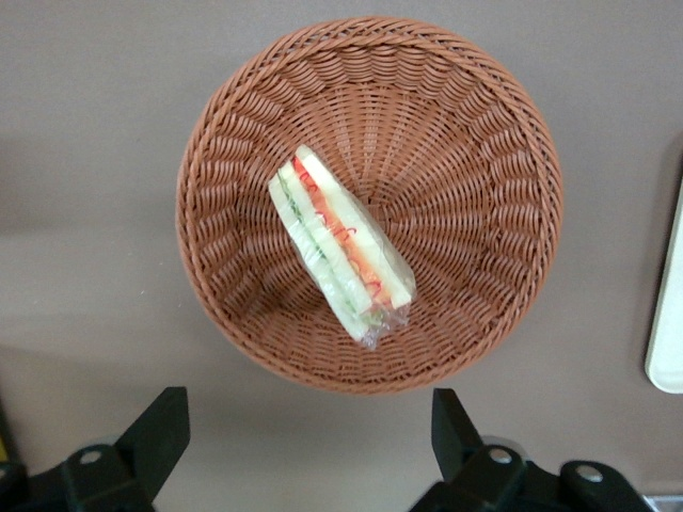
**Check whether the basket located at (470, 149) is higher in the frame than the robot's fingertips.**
yes

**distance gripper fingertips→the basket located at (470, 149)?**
25.0 cm

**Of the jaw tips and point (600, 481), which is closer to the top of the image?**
the jaw tips

